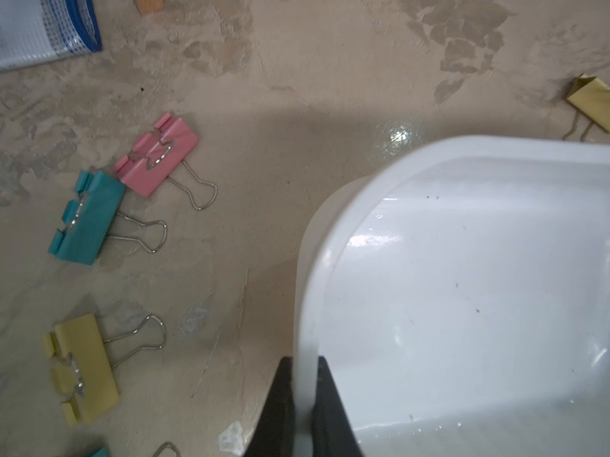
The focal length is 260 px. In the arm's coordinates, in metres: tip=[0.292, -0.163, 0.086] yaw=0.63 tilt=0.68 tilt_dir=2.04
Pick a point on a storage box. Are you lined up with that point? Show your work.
Storage box: at (506, 297)
Spot straight below the gripper: (292, 332)
Offset right in the image ≈ 0.129 m
Offset up in the image ≈ 0.020 m
Image right, in the arm's axes = (cos(yaw), sin(yaw)) = (cos(0.63), sin(0.63)) = (0.808, 0.589)
Image up, in the arm's axes = (-sin(yaw), cos(yaw)) = (-0.589, 0.808)
Move = offset right × image right + offset up × image up = 0.129 × (0.808, 0.589) + 0.020 × (-0.589, 0.808) = (0.092, 0.092) m
Goal = tip + move = (0.292, -0.163) + (0.092, 0.092) = (0.384, -0.071) m
Distance to move = √(0.092² + 0.092²) = 0.130 m
Lined up (within 0.02 m)? 0.130 ≥ 0.02, so no
